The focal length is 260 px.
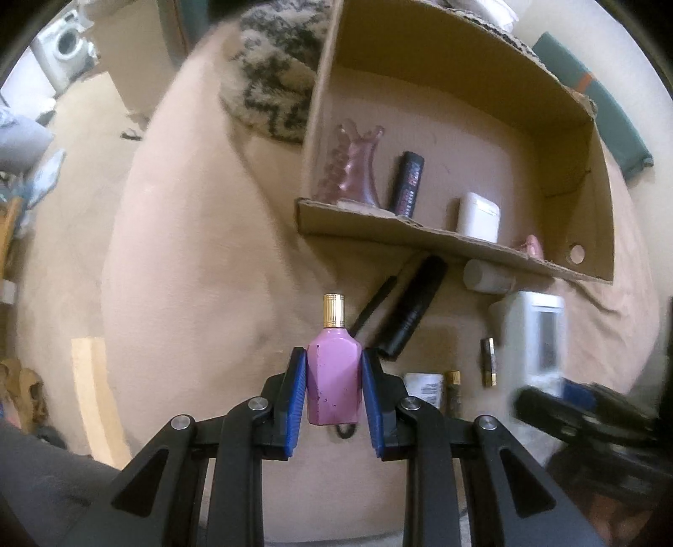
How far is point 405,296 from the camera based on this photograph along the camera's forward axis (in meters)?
0.179

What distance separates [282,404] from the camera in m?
0.078

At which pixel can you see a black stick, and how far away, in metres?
[414,305], 0.175 metres

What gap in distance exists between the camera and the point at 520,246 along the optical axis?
21.3cm

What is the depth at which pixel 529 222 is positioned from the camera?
21.8 centimetres

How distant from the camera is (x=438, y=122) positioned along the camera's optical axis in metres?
0.199

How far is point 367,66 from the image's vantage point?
17.7 centimetres

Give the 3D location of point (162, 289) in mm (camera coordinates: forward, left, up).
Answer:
(156, 122, -2)

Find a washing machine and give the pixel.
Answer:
(67, 42)

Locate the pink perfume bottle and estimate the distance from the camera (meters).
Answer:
(333, 379), 0.105 meters

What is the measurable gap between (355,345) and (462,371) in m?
0.121

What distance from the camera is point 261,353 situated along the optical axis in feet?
0.521

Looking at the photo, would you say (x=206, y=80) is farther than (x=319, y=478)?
Yes

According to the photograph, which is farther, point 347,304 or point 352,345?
point 347,304

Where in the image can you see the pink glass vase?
[351, 168]

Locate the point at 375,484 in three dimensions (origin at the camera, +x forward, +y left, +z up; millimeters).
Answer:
(148, -31, -146)

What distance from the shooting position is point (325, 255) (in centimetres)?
18.0

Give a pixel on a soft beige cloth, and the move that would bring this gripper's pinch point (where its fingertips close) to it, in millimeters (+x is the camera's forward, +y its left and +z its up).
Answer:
[189,253], offset (34, 103, 59)

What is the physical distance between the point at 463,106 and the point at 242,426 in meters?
0.316

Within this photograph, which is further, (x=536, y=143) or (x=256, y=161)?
(x=536, y=143)

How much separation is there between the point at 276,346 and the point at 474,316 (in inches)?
6.14

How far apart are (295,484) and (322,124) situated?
10.86 inches

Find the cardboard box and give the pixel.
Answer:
[446,238]
